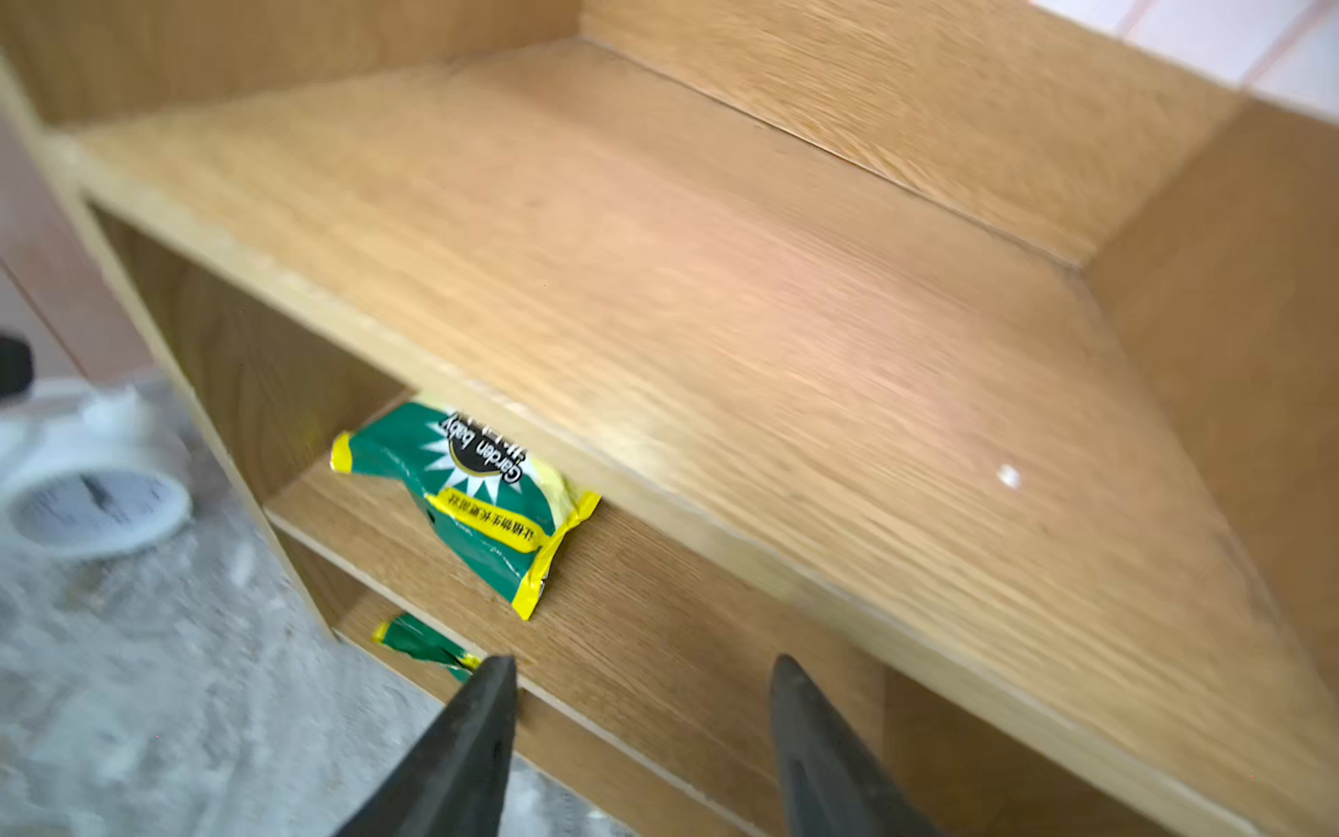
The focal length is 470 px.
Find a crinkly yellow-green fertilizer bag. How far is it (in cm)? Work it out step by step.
Pixel: (499, 507)
Opposite edges: (357, 432), (554, 553)
Size in pixels = sqrt((554 - 357)^2 + (553 - 432)^2) = 231 px
Actual size: about 11.3 cm
Depth = focal length * actual size / size in pixels = 470 * 11.3 / 231 = 23.0 cm
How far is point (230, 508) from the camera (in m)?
0.379
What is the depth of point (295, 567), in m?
0.253
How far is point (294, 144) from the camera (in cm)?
10.6
